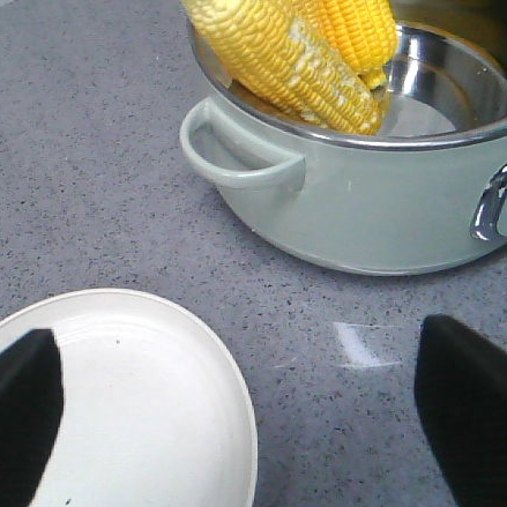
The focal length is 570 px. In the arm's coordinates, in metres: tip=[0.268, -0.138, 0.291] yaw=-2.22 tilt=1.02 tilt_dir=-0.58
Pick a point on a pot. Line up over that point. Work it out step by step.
Pot: at (501, 69)
Where the gripper would land: below the image
Gap right in the image ≈ 0.166 m
Gap up in the image ≈ 0.261 m
Image right, in the arm's axes = (cos(yaw), sin(yaw)) = (cos(-2.22), sin(-2.22)) = (-0.605, -0.797)
Image up, in the arm's axes = (-sin(yaw), cos(yaw)) = (0.797, -0.605)
Move = gap right × image right + gap up × image up = 0.166 × (-0.605, -0.797) + 0.261 × (0.797, -0.605) = (0.108, -0.290) m
New position = tip + move = (0.268, -0.138) + (0.108, -0.290) = (0.376, -0.428) m
Length of the move = √(0.108² + (-0.290)²) = 0.309 m
Lined up already (within 0.02 m)? 0.309 ≥ 0.02, so no
